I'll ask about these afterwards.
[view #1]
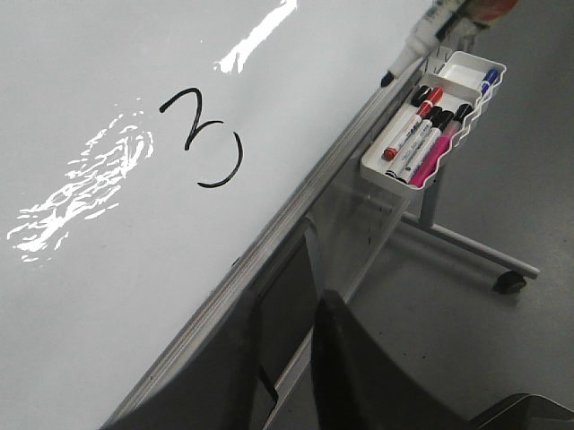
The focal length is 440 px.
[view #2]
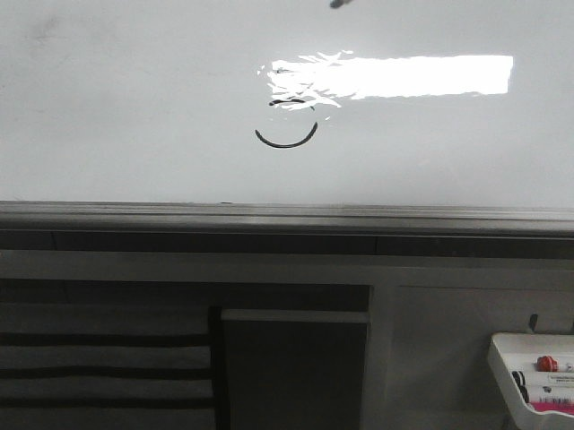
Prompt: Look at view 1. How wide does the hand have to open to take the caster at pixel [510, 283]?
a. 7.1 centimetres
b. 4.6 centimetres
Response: a

